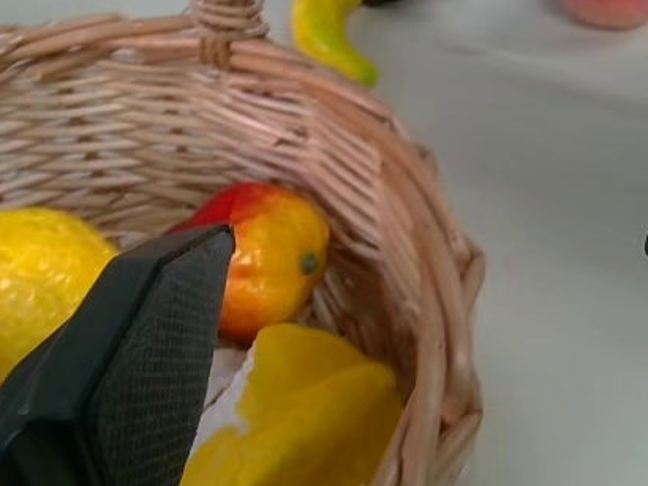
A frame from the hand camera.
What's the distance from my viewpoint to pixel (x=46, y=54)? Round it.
19 centimeters
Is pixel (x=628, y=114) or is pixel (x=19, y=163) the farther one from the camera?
pixel (x=628, y=114)
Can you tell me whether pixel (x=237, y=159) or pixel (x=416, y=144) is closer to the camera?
pixel (x=416, y=144)
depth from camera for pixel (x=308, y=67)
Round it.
18 centimeters
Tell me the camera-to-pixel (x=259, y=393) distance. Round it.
16 centimeters
